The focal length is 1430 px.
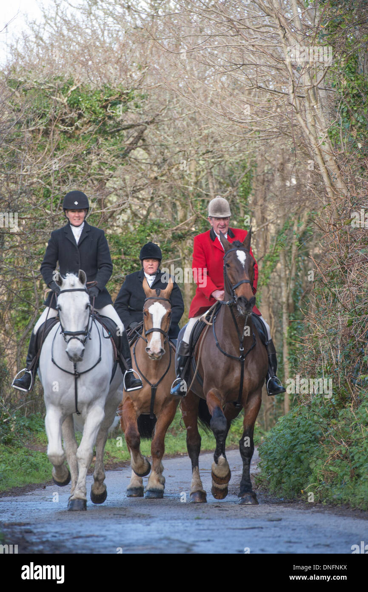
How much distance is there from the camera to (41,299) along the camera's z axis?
3547 centimetres

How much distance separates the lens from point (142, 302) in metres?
21.9

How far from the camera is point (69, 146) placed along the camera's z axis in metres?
36.7

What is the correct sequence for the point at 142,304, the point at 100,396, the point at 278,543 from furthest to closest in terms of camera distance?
the point at 142,304, the point at 100,396, the point at 278,543

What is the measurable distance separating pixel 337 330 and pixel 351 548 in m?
8.84

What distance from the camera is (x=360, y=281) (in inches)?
722

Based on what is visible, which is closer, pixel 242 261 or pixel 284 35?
pixel 242 261

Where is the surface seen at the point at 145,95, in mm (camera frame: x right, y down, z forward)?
(-1079, -5641, 40344)

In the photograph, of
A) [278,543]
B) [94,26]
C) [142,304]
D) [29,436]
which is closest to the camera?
[278,543]

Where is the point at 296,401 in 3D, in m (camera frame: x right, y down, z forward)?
(1.67, 1.56, 21.16)

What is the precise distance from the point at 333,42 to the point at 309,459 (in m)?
8.57

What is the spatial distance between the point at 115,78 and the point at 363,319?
23215 millimetres

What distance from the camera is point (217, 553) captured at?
30.9 ft

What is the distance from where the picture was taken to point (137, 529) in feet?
37.2

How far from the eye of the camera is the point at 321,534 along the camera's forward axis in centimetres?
1110

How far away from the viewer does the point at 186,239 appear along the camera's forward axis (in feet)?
144

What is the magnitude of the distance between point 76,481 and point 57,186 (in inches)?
781

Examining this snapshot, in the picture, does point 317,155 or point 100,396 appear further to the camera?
point 317,155

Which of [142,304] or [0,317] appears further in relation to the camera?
[0,317]

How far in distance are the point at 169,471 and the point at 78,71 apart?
1509cm

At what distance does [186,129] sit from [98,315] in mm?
25951

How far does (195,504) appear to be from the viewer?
16.3 m

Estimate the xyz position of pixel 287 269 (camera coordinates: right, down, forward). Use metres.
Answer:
(3.80, -0.96, 52.34)
